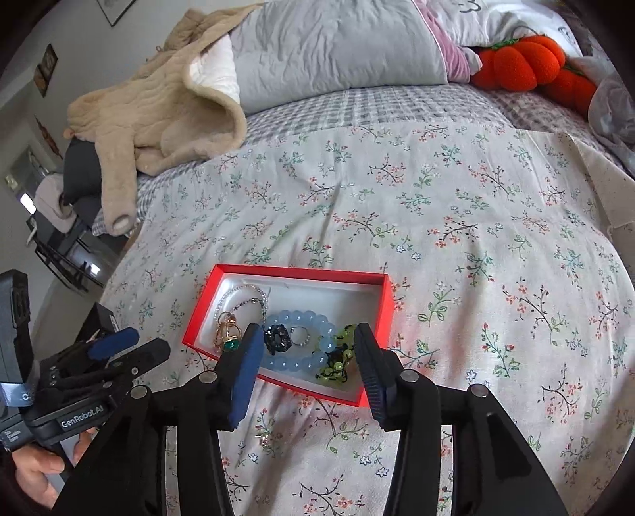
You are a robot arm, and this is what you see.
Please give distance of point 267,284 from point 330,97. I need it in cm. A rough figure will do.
The distance is about 55 cm.
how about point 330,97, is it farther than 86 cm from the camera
nope
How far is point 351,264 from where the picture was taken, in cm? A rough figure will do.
Its depth is about 25 cm.
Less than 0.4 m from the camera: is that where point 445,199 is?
yep
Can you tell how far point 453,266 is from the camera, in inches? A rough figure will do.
Roughly 8 in from the viewpoint.
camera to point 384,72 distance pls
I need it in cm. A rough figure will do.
Estimated at 43 cm.
